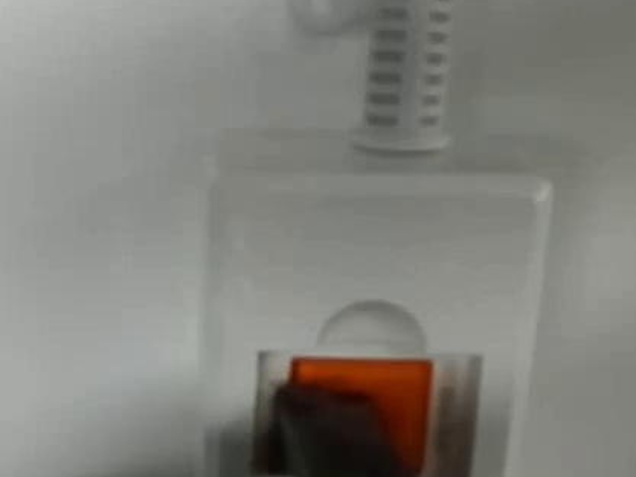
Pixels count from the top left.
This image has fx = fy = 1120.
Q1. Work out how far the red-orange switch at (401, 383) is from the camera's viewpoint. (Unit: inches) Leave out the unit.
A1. 6.7

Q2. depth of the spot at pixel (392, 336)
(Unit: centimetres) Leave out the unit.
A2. 16.8

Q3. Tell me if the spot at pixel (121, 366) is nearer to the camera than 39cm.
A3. Yep

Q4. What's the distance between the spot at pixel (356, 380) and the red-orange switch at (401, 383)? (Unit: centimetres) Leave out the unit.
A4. 0.7

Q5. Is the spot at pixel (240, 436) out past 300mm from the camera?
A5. Nope

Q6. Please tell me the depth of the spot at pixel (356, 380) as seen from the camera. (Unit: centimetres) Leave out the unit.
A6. 17.0

